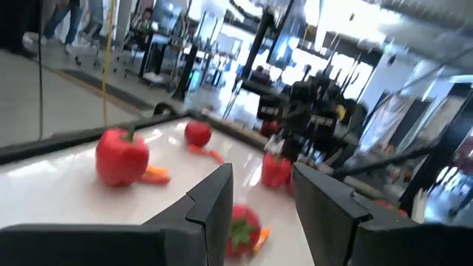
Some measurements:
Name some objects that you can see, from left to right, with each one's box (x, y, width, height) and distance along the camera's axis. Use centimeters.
1. desk: [0, 114, 313, 152], 32.9 cm
2. red bell pepper: [95, 129, 54, 57], 33.6 cm
3. orange carrot: [140, 174, 31, 11], 41.3 cm
4. orange carrot: [146, 166, 23, 10], 43.0 cm
5. red tomato: [185, 121, 26, 27], 58.6 cm
6. orange carrot: [188, 145, 20, 10], 58.0 cm
7. red tomato: [226, 205, 35, 51], 30.6 cm
8. orange carrot: [253, 227, 18, 28], 38.5 cm

